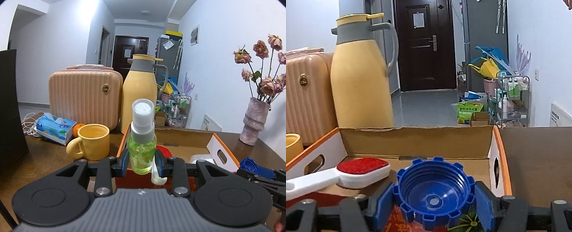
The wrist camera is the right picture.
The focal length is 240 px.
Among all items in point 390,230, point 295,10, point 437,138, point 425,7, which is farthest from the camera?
point 425,7

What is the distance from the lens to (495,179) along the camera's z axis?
1.085 feet

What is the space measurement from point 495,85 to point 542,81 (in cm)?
82.6

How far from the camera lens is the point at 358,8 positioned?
3.024m

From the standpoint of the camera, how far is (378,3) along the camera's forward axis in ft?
12.697

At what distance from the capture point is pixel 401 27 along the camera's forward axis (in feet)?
14.545

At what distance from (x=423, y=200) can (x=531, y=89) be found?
6.405ft

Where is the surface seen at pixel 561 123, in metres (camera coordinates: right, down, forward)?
(0.760, 0.031, 1.217)

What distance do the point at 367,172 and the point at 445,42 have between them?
14.231ft

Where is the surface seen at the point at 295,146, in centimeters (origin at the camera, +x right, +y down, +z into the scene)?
(-25.8, 5.5, 40.2)

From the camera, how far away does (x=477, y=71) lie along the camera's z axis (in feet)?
8.940

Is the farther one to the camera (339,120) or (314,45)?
(314,45)

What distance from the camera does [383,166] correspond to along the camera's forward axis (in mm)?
383

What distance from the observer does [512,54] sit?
2.563 meters

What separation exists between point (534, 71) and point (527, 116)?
1.430ft

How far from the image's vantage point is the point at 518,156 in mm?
450

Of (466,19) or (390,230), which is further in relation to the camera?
(466,19)

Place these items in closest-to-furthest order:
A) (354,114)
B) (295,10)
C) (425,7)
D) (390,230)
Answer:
1. (390,230)
2. (354,114)
3. (295,10)
4. (425,7)

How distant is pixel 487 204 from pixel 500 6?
3043mm

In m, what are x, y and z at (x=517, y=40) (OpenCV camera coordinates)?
(0.916, -0.793, 2.254)

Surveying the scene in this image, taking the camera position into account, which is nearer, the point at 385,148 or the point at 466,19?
the point at 385,148

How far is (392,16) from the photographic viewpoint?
439.9 cm

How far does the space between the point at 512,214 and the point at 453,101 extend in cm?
381.3
